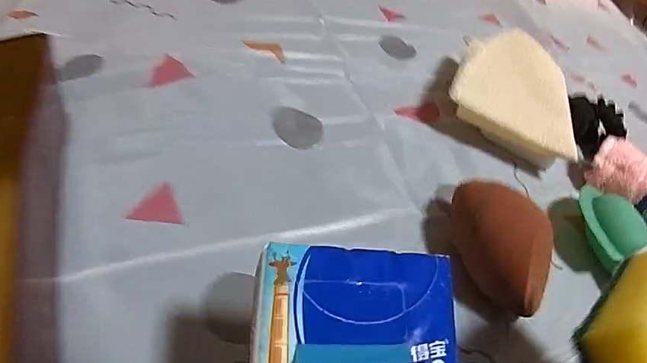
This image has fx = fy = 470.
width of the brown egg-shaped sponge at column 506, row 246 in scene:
5 centimetres
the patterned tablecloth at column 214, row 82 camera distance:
25 centimetres
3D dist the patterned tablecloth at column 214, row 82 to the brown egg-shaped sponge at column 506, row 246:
19 centimetres
